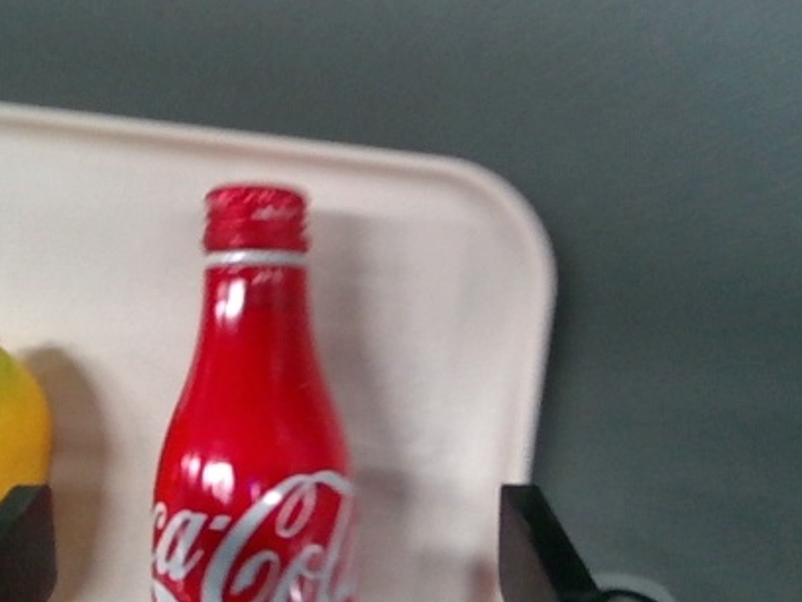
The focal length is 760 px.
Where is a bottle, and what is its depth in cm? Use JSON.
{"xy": [252, 488], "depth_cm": 18.8}
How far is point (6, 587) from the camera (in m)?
0.119
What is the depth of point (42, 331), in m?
0.252
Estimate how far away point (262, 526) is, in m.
0.186
